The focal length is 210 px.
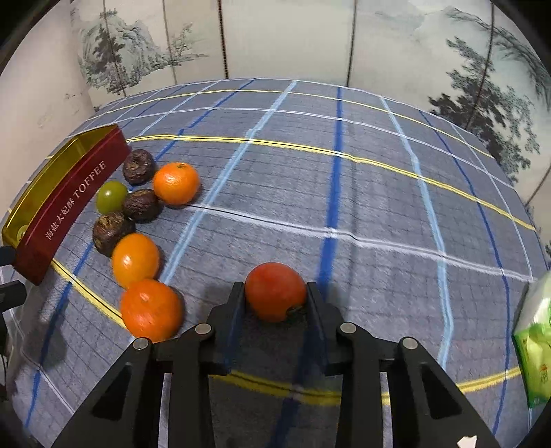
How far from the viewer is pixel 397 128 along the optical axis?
272mm

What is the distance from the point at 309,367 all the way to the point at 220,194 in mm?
150

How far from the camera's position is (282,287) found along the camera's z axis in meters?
0.100

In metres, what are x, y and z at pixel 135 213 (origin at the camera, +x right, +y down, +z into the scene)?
(-0.115, -0.017, 0.148)

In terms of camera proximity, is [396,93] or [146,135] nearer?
[146,135]

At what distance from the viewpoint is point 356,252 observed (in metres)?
0.143

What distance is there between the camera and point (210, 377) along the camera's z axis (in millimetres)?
97

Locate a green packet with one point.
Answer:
[536, 348]

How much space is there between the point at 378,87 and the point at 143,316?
0.885m

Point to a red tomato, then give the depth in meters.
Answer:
(274, 291), 0.099 meters

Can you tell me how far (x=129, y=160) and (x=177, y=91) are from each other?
397 mm

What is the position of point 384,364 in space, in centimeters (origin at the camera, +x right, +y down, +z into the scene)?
(4.2, 4.9, 6.0)

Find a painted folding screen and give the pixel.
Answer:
(310,38)

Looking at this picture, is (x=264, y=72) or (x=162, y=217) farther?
(x=264, y=72)

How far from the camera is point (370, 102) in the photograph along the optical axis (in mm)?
340

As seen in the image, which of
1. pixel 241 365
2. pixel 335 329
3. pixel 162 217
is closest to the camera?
pixel 335 329

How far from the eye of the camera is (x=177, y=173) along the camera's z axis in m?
0.153

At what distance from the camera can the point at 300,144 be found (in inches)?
8.88

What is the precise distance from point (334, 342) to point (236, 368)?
6.3cm

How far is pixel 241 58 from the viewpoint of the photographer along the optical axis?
2.054ft
